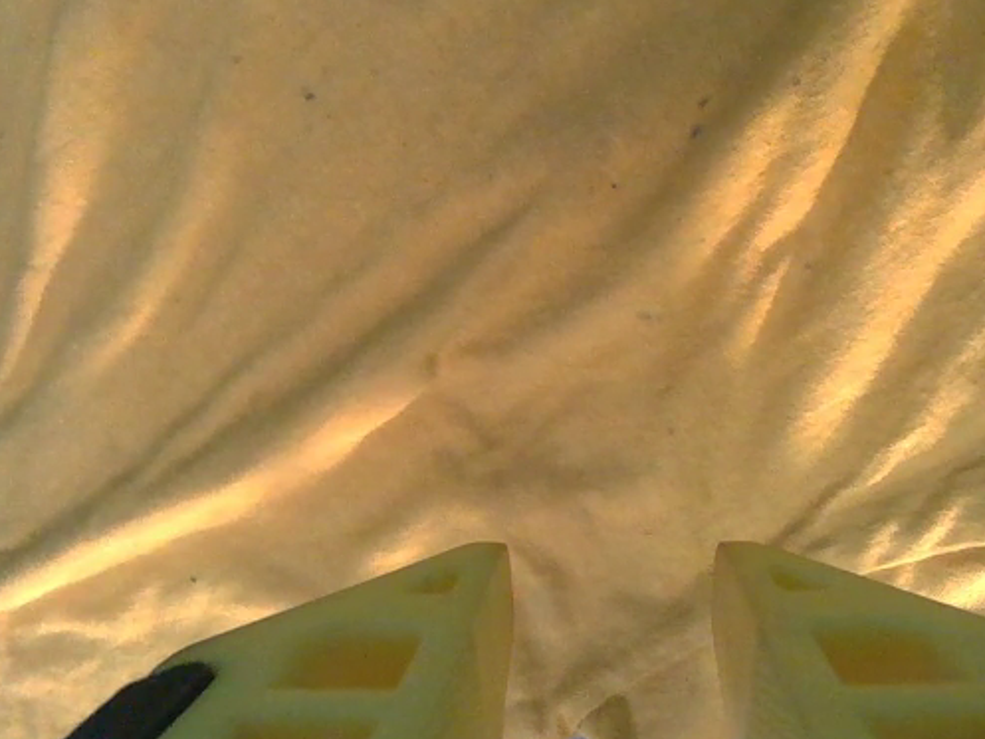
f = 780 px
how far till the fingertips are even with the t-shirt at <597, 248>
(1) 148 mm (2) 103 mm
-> (2) 103 mm
